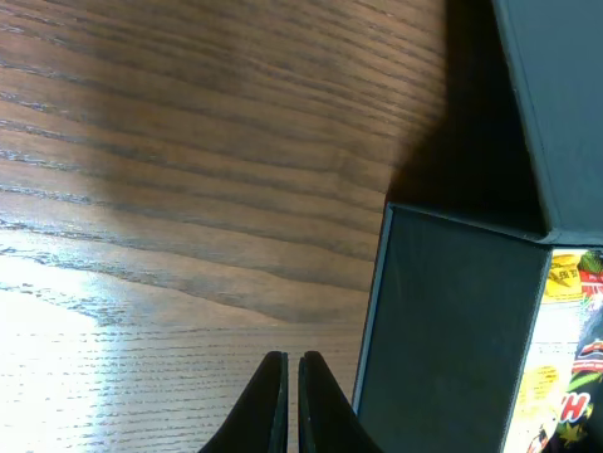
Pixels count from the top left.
Query: which one closer to camera, the point at x=444, y=154 or the point at x=89, y=120?
Result: the point at x=89, y=120
Query: Camera-to-point at x=570, y=128 range, in cm?
Result: 14.0 centimetres
Query: Which sits further from the lens, the point at x=363, y=103 or the point at x=524, y=72?
Result: the point at x=363, y=103
Query: Quick sanity check: the point at x=44, y=385 more than 30 centimetres out from the camera? Yes or no?
Result: no
Query: How far does the camera sit from the point at x=197, y=162, in cm?
Result: 15.6 centimetres
